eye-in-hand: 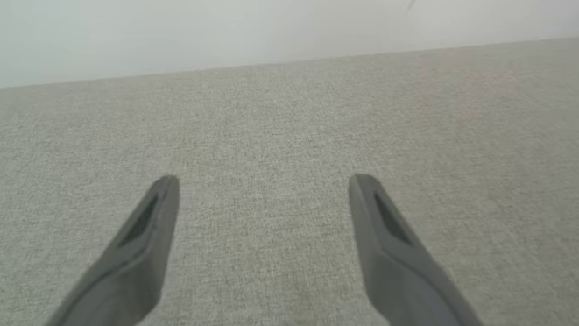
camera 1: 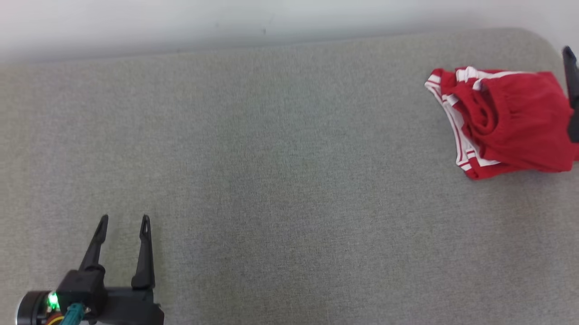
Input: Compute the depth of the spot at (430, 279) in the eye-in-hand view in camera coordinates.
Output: Roughly 7.9 centimetres from the viewpoint.
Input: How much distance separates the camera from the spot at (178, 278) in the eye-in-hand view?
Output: The depth is 18.1 centimetres.
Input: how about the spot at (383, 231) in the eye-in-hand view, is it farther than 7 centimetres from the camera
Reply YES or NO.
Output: YES
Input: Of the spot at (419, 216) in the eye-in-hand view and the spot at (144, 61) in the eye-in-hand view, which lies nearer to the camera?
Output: The closer one is the spot at (419, 216) in the eye-in-hand view.
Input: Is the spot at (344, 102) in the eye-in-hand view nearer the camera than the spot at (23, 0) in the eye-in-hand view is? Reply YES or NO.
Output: YES
